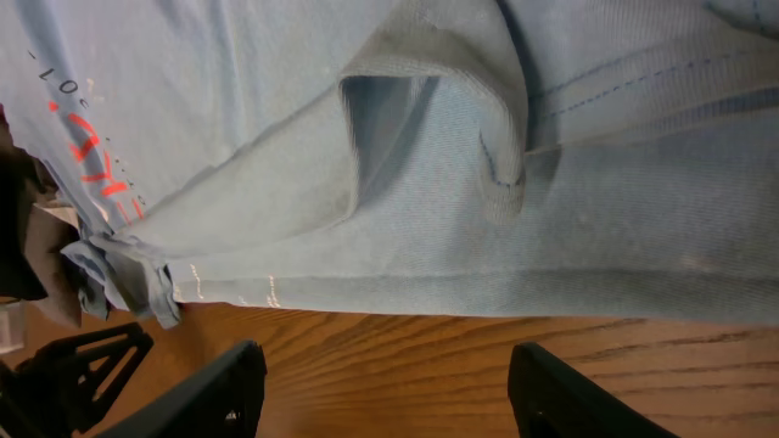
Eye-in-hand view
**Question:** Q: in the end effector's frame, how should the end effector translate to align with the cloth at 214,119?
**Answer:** 0.100 m to the left / 0.028 m up

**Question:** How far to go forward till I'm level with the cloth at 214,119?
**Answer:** 0.157 m

